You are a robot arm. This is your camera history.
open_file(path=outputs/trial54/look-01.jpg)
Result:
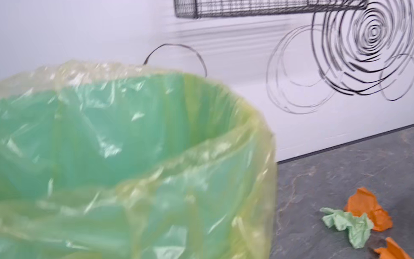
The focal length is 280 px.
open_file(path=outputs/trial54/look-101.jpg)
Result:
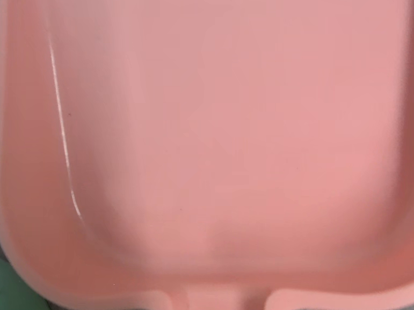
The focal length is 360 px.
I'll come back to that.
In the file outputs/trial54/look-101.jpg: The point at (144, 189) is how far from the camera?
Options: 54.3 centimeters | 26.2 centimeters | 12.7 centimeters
12.7 centimeters
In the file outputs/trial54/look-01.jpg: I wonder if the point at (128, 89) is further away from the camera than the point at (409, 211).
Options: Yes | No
No
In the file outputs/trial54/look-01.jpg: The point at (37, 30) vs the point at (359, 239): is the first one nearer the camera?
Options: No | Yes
No
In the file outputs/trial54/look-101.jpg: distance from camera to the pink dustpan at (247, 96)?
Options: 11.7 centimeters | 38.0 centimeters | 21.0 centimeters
11.7 centimeters
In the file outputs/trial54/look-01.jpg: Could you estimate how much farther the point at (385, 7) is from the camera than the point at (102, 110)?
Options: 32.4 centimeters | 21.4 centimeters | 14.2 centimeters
32.4 centimeters
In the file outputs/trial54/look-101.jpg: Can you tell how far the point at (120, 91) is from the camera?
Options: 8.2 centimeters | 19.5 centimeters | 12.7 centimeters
12.7 centimeters
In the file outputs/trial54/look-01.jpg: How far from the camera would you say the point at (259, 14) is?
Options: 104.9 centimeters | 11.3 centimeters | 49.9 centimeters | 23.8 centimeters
49.9 centimeters
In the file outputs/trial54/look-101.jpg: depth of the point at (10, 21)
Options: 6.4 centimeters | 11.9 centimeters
11.9 centimeters
